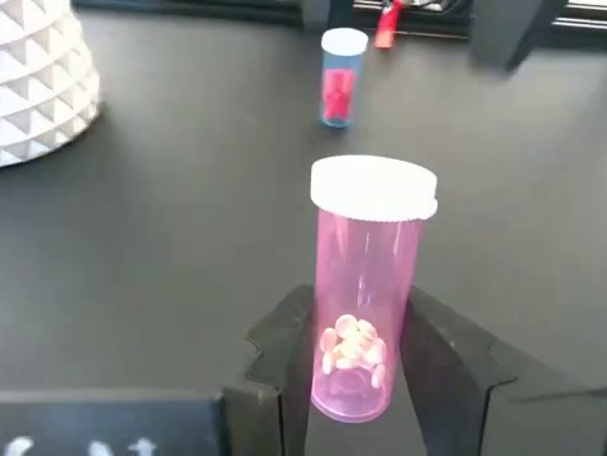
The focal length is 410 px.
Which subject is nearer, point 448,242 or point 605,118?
point 448,242

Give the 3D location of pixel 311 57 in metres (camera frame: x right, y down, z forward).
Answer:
(0.008, -0.153, 0.369)

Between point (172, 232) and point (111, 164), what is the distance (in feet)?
0.244

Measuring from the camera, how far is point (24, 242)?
22.3cm

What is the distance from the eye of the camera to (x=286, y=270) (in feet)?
0.711

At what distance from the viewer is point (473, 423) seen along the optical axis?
2.44 inches

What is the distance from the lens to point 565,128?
310 mm

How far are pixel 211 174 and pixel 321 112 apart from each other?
0.103 m

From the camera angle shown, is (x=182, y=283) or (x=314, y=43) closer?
(x=182, y=283)

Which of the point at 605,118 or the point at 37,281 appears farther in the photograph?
the point at 605,118

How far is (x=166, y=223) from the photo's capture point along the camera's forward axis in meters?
0.235

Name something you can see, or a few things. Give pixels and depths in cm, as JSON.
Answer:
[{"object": "pink medicine bottle", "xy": [363, 291], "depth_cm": 9.1}]

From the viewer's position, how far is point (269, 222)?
9.39 inches

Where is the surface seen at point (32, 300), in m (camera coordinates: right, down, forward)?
(-0.131, 0.035, 0.201)

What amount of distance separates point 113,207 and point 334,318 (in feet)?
0.623

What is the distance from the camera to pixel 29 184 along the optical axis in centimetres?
25.1

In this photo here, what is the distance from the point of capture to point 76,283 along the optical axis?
8.19 inches

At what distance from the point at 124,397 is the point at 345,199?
0.057 metres
